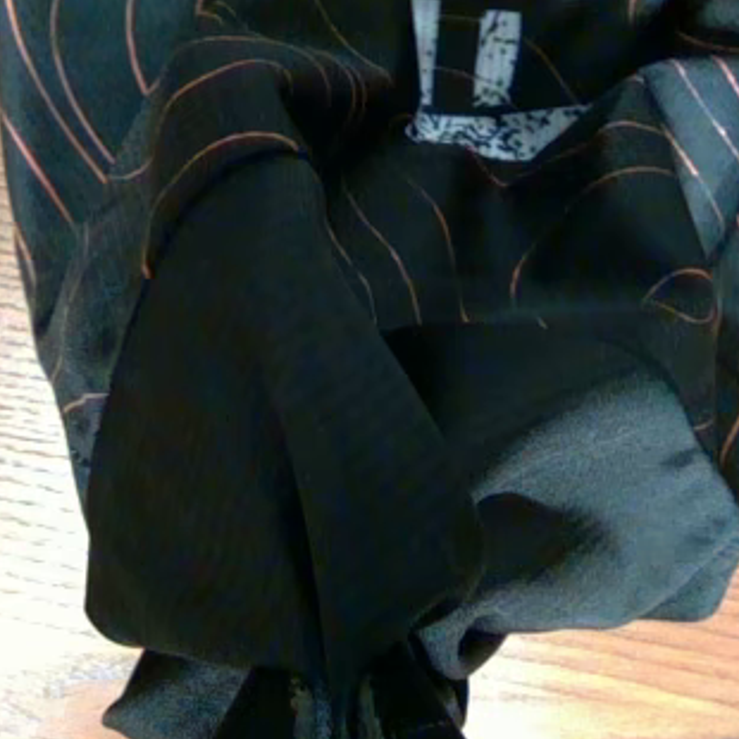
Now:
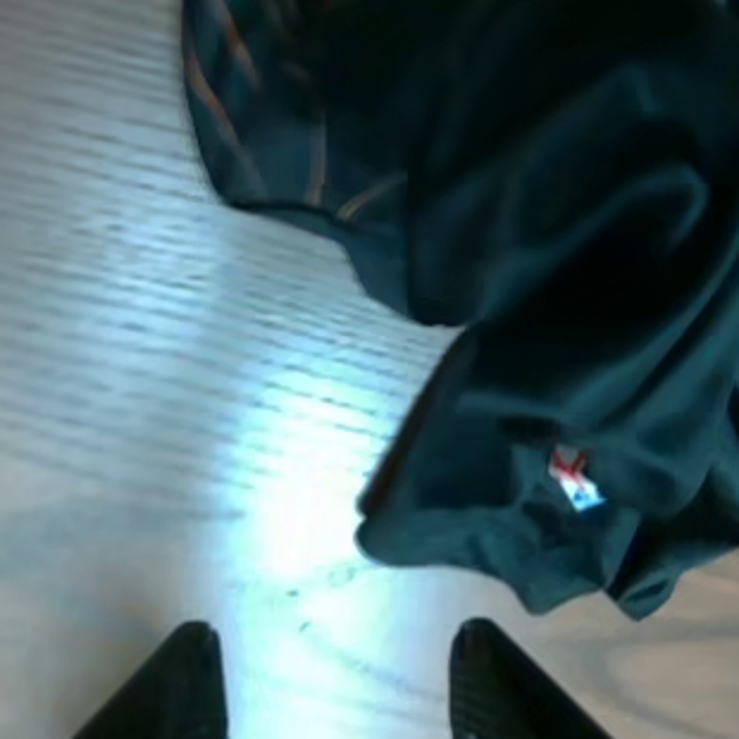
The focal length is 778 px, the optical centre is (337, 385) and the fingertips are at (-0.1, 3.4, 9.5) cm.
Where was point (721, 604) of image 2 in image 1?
[687, 722]
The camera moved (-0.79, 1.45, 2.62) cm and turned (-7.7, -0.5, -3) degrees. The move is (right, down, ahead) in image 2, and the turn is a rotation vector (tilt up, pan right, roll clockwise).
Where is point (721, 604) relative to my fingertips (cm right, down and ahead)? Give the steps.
Match in image 1: (687, 722)
Lens distortion: small
Corrected for the turn = (687, 722) rotated by (7.7, 0.5, 3) degrees = (663, 622)
Shift in x = 663 - 721 = -58 px
Pixels from centre = 663 - 337 = 326 px
Depth = (focal length × move right - pixels from centre × move ahead) / shift = (778 × (-0.79) - 326 × 2.62) / (-58) = (-614.62 - 854.12) / (-58) = -1468.74 / (-58) = 25.3 cm
Right of the camera = (x - centre x) × depth / focal length = (721 - 337) × 25.3 / 778 = 12.5 cm
Down from the camera = (y - centre y) × depth / focal length = (604 - 385) × 25.3 / 778 = 7.1 cm
From the fingertips = (right, down, depth) - fingertips = (12.5, 7.1, 25.3) - (-0.1, 3.4, 9.5) = (12.6, 3.7, 15.8) cm
If I closed now, would that point be between the fingertips? no
